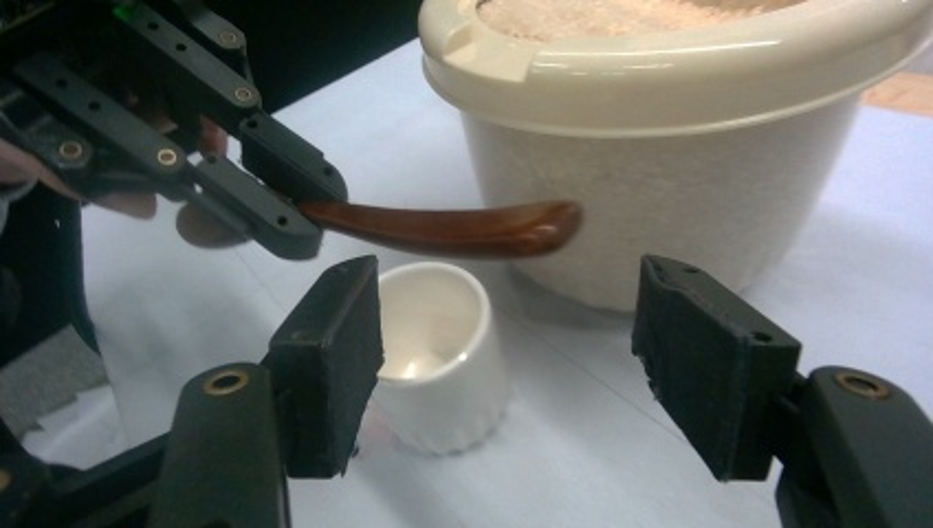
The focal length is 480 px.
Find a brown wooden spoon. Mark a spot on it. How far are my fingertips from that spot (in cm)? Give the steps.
Where the fingertips would meet: pixel (503, 291), depth ≈ 11.2 cm
Brown wooden spoon: pixel (516, 232), depth ≈ 10.1 cm
Ahead = object depth − fingertip depth = 10.1 − 11.2 = -1.1 cm
Right of the fingertips ≈ 0.2 cm
Down from the fingertips ≈ -1.3 cm
Straight-line distance = √(ahead² + right² + down²) = √((-1.1)² + 0.2² + (-1.3)²) = 1.7 cm
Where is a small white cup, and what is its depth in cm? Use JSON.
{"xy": [441, 388], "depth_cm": 18.0}
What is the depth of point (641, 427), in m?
0.216
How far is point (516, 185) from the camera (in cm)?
21.0
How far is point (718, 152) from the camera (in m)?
0.162
